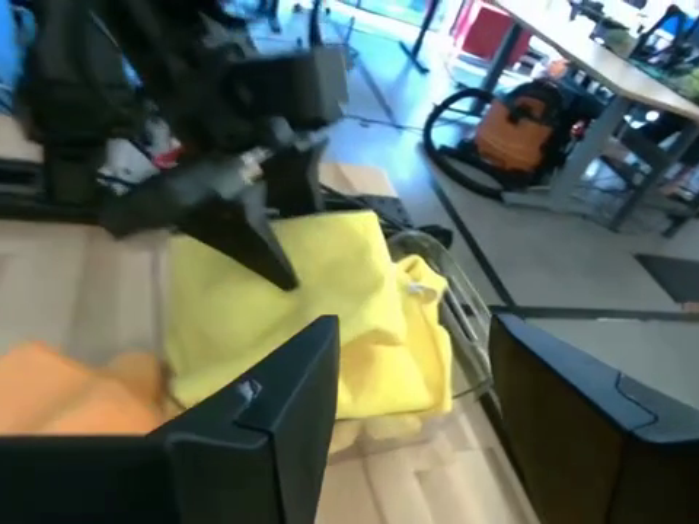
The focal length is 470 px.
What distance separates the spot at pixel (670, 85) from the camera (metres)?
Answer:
About 2.633 m
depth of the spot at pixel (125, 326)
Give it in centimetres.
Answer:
About 40.5 cm
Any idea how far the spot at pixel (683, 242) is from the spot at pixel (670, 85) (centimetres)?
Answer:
About 113.6 cm
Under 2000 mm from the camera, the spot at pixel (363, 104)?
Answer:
No
